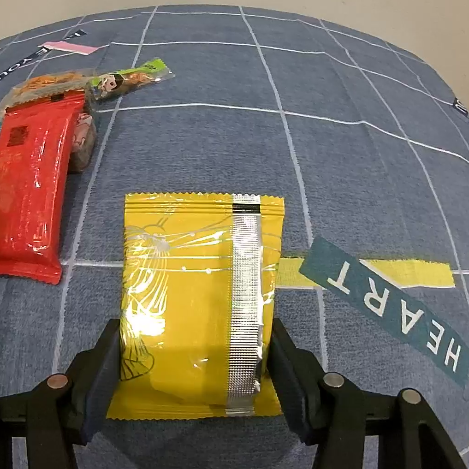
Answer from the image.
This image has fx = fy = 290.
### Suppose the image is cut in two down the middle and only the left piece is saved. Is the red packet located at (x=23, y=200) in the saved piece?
Yes.

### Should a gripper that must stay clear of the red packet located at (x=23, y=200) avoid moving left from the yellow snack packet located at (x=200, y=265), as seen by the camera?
Yes.

